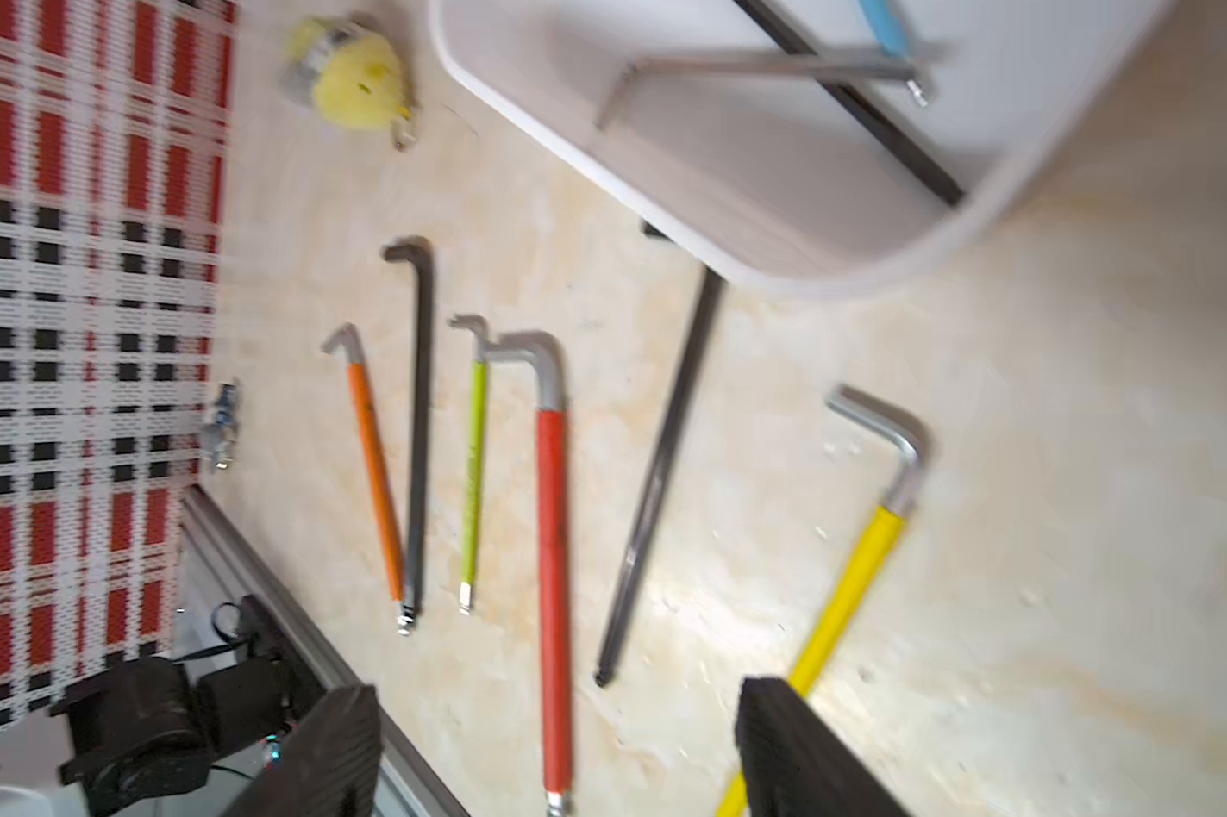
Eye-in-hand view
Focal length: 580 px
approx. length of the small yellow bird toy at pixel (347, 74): 83 mm
